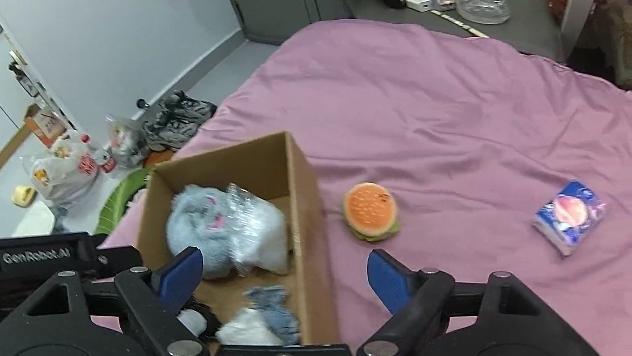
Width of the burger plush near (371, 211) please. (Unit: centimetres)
That'd be about 5.0 centimetres.
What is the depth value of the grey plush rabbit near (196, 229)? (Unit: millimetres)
Its depth is about 288 millimetres.
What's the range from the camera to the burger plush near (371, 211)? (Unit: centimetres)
Approximately 29.3 centimetres.
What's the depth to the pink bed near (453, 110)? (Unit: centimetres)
Estimated at 35.7 centimetres.
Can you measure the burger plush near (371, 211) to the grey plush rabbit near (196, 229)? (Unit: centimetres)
Looks like 15.7 centimetres.
